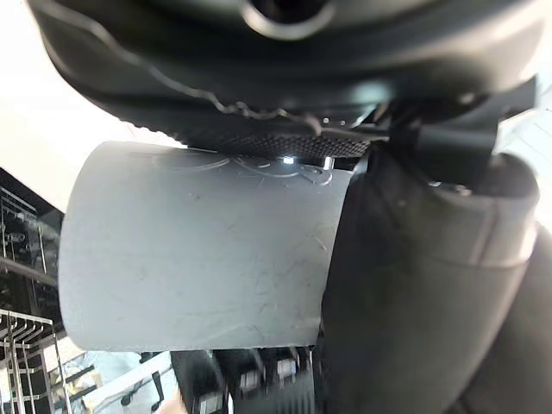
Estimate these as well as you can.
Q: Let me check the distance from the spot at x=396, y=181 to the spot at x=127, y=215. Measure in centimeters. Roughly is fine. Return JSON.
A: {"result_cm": 7}
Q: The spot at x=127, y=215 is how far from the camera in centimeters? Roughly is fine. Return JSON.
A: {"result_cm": 7}
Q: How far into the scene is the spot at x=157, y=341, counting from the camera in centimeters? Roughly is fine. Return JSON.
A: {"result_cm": 8}
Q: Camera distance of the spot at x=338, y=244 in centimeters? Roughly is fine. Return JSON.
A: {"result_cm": 7}
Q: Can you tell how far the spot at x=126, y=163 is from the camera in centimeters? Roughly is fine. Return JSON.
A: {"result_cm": 8}
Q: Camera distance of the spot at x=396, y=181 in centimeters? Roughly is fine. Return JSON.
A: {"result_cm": 5}
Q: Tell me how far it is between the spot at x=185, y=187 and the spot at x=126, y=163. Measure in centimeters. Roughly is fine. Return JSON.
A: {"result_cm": 2}
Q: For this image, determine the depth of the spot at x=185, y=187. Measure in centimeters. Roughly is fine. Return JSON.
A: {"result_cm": 8}
